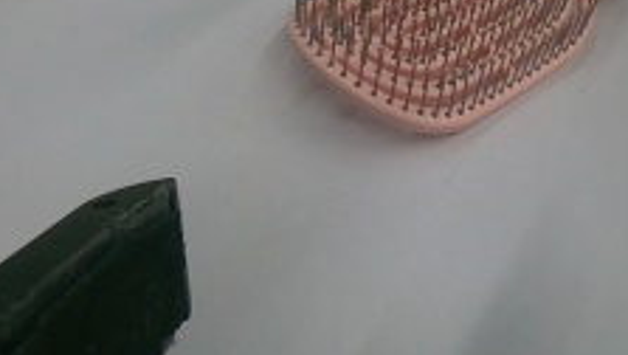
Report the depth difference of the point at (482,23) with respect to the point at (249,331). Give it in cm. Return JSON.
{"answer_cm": 4.8}
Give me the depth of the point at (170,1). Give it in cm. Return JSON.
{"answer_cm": 22.4}
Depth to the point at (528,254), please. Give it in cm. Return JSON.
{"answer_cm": 16.7}
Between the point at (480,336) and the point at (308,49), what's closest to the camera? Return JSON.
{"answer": "point at (480,336)"}
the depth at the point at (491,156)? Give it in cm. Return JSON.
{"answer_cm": 18.7}
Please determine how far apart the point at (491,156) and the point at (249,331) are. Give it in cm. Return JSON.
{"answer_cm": 8.9}
